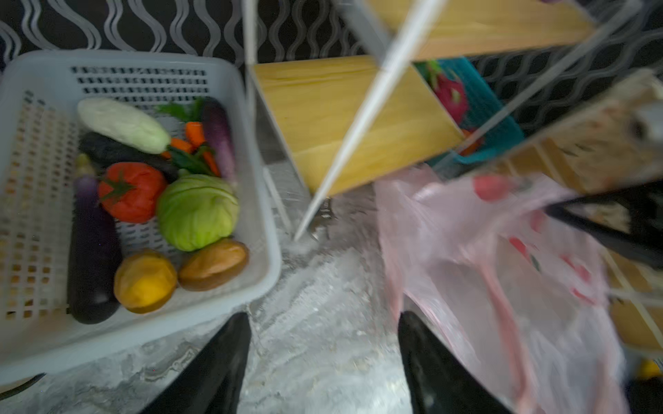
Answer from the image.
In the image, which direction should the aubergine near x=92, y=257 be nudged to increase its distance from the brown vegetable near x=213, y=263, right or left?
Left
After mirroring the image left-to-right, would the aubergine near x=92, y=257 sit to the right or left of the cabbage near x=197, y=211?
Right
